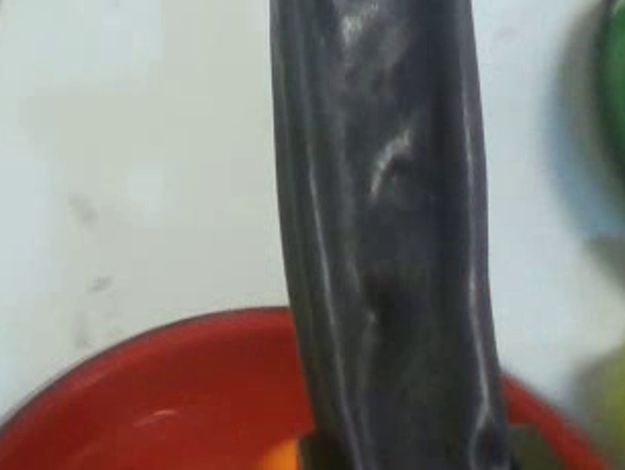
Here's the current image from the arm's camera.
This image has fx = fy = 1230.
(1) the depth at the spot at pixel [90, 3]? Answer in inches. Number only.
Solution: 21.5
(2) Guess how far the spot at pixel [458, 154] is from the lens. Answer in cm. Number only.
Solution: 18.3
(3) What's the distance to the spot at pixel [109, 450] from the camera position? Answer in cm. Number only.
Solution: 41.4
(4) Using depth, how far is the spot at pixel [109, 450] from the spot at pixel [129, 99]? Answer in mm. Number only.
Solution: 167
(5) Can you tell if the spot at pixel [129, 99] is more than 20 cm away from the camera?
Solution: yes
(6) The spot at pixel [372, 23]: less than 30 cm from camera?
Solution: yes
